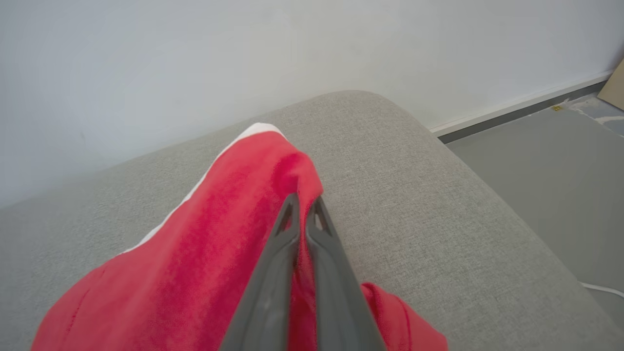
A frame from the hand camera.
Find the distance between point (271, 65) and the camera. A rough figure will do. Approx. 14 in.
what is distance of point (63, 272) to the camera
A rough figure will do. Approx. 8 in.
depth from camera for point (48, 284)
A rough figure will do. Approx. 8 in.
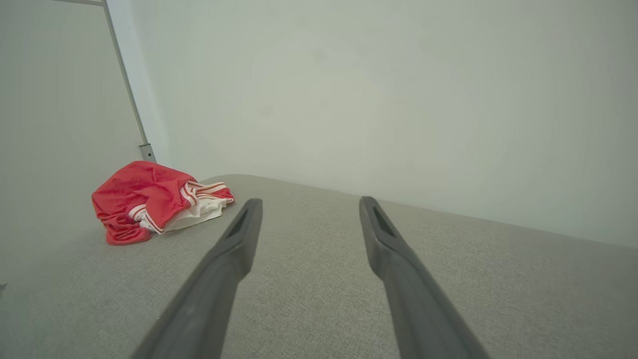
Find the distance between the garment at (150, 202) and the camera. A rough figure will do. Approx. 15 in.
what is distance of point (526, 225) to the camera
A rough figure will do. Approx. 19 in.
depth from camera for point (382, 127)
A rough figure will do. Approx. 23 in.
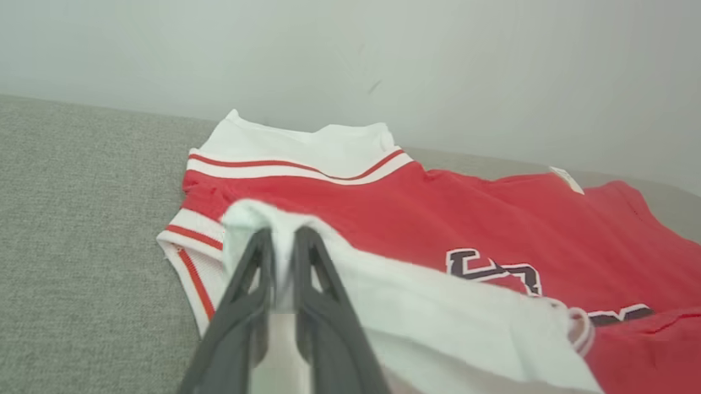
Find the distance between point (516, 62) and the camera. A rough figure will do. Approx. 22 in.
what is distance of point (35, 213) to the camera
A rough figure will do. Approx. 7 in.
depth from camera for point (587, 8)
A rough figure will do. Approx. 21 in.
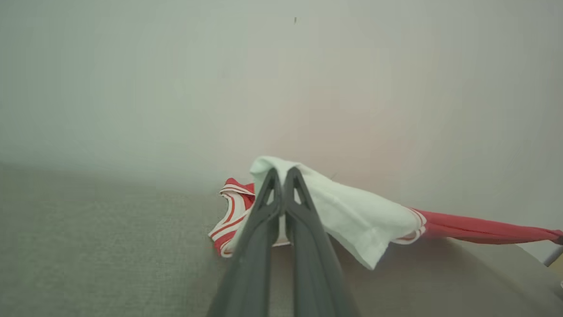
Find the distance between point (387, 102) and the camera. A rough figure will do. Approx. 18 in.
what is distance of point (125, 226) to the camera
A rough figure will do. Approx. 8 in.
depth from camera for point (21, 161)
A rough figure will do. Approx. 14 in.
